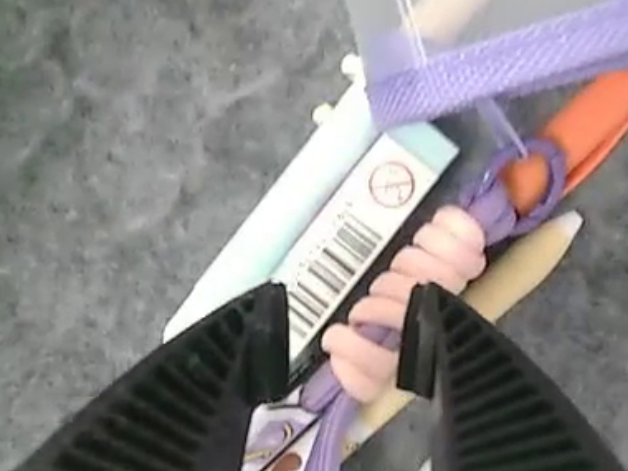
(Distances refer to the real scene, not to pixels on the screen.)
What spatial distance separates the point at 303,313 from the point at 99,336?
0.165 feet

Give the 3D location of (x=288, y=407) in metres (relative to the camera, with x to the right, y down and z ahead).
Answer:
(-0.006, 0.039, 0.172)

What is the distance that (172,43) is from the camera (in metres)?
0.17

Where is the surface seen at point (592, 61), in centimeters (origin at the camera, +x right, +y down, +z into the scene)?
(5.9, -3.7, 15.3)

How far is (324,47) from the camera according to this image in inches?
6.86

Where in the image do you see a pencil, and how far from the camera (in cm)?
(536, 260), 17.2 cm

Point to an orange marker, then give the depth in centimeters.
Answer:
(585, 128), 16.9 centimeters

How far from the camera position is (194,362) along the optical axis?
0.11 metres

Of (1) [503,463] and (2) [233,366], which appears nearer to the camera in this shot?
(1) [503,463]

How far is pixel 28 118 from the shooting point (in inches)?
6.92

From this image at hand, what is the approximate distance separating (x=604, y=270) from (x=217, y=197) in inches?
3.72

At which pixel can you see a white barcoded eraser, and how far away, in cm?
[346,225], 16.3 cm

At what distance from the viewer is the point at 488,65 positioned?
0.15 m

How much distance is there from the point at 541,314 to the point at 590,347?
14mm

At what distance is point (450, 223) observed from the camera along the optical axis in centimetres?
16.4

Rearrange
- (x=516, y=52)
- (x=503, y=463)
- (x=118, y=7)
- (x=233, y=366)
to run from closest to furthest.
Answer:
(x=503, y=463) → (x=233, y=366) → (x=516, y=52) → (x=118, y=7)

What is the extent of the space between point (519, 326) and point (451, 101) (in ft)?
0.20

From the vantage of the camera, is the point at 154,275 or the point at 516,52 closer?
the point at 516,52

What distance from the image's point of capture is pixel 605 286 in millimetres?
178

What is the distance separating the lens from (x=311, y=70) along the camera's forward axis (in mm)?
175
